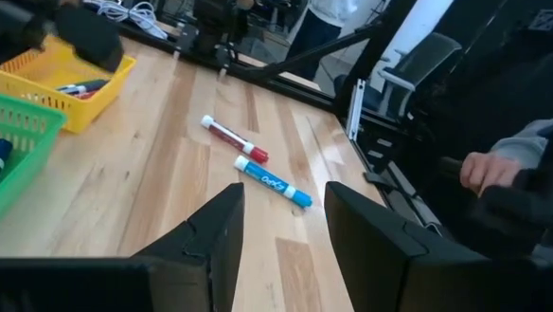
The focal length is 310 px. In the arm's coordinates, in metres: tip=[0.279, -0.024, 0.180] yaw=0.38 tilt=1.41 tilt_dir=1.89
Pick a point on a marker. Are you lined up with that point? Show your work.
Marker: at (250, 168)
Where the gripper would land if lowered straight down: below the picture
Offset right in the picture ≈ 0.038 m
Offset up in the picture ≈ 0.275 m
Picture right, in the arm's axes = (cos(yaw), sin(yaw)) = (cos(0.38), sin(0.38)) = (0.929, 0.371)
Picture up, in the arm's axes = (-sin(yaw), cos(yaw)) = (-0.371, 0.929)
Move = offset right × picture right + offset up × picture up = 0.038 × (0.929, 0.371) + 0.275 × (-0.371, 0.929) = (-0.067, 0.270) m
Goal = tip + move = (0.279, -0.024) + (-0.067, 0.270) = (0.212, 0.246) m
Length of the move = √((-0.067)² + 0.270²) = 0.278 m
Lined up (within 0.02 m)? 0.278 ≥ 0.02, so no
